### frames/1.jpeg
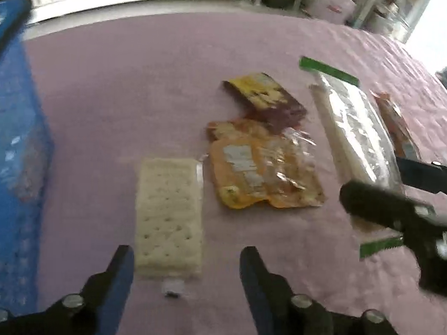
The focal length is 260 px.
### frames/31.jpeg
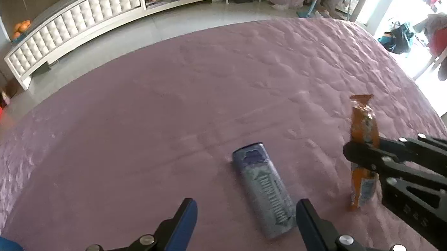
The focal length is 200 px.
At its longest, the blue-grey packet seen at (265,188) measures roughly 0.077 metres.
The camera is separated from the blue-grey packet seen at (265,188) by 0.149 metres.
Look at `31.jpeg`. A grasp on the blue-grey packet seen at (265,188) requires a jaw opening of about 0.031 metres.
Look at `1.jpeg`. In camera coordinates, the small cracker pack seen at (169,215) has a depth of 0.157 metres.
